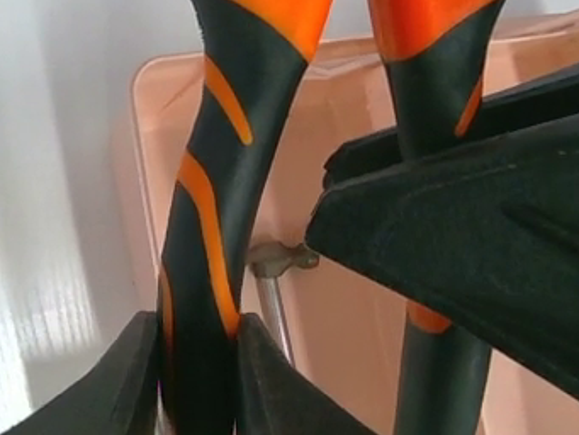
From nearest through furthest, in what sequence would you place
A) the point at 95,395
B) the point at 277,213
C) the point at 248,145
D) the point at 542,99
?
the point at 95,395, the point at 248,145, the point at 542,99, the point at 277,213

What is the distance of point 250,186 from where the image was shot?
0.123 m

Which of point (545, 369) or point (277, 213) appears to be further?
point (277, 213)

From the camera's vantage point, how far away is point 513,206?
0.119 metres

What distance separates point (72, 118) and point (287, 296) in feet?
0.655

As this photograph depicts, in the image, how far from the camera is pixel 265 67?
0.381 feet

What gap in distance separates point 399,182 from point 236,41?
0.038m

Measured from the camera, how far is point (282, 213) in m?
0.496

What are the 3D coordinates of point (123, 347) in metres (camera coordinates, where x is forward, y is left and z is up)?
(0.114, 0.030, -0.023)

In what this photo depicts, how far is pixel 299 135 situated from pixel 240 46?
39.5cm

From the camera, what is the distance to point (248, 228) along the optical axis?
0.127 meters

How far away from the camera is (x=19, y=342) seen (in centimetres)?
40.1

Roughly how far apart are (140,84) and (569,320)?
0.899ft

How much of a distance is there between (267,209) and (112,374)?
392mm

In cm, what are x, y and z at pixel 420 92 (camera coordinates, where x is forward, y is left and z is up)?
(12.4, -2.3, 2.3)

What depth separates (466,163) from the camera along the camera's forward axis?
11.9 cm

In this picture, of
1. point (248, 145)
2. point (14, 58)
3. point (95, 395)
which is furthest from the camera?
point (14, 58)

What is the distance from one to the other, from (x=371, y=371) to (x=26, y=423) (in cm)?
45.9

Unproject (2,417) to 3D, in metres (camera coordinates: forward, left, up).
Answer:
(0.393, 0.181, -0.126)

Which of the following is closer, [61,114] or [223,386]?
[223,386]

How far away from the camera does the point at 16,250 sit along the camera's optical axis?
405 mm

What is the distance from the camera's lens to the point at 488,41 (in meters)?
0.125
